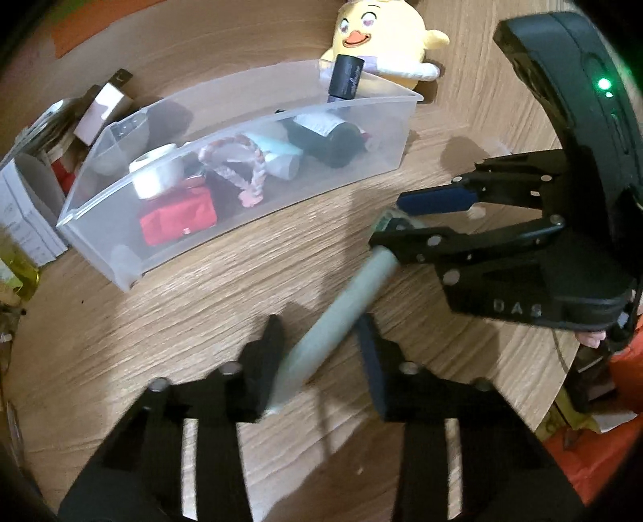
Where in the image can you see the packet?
(388, 221)

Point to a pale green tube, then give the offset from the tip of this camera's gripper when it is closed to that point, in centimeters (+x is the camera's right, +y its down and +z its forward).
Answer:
[334, 321], offset (0.6, -0.5, -1.5)

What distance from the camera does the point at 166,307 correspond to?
135mm

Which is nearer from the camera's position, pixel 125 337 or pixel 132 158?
pixel 125 337

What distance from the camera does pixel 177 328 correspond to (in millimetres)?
128

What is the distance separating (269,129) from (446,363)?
0.161 meters

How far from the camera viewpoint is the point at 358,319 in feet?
0.399

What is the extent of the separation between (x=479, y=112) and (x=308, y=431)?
1.379 feet

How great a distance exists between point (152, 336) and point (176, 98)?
223 mm

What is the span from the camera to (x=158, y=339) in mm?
123

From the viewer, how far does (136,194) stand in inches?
3.97

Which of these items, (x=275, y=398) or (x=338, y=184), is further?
(x=338, y=184)

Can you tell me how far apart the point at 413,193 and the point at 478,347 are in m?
0.109

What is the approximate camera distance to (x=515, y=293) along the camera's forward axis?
2.58 inches

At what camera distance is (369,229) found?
6.63 inches

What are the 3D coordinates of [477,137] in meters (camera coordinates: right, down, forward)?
(0.221, -0.173, 0.266)

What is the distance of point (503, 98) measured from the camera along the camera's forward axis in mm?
213

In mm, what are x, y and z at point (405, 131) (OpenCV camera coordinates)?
(68, -104, 172)

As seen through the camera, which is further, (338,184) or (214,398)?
(338,184)
